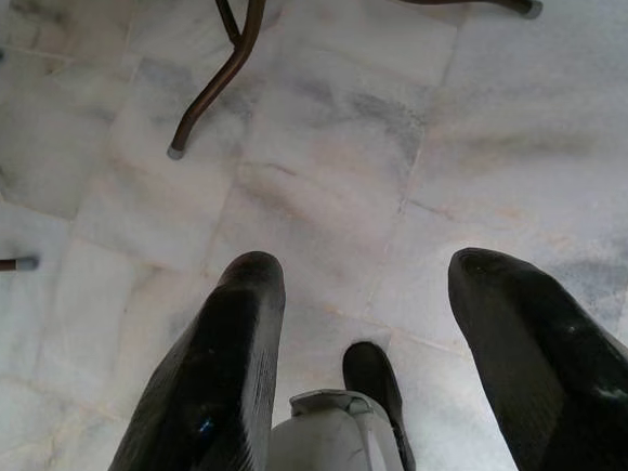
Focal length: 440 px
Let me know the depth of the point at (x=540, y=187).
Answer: 63.6cm.
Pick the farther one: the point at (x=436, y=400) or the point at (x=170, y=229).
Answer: The point at (x=170, y=229).
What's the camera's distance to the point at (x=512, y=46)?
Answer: 68.9cm.
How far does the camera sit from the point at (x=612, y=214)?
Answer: 60.9cm.
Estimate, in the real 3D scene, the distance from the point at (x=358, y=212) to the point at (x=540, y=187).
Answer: 27.1cm.
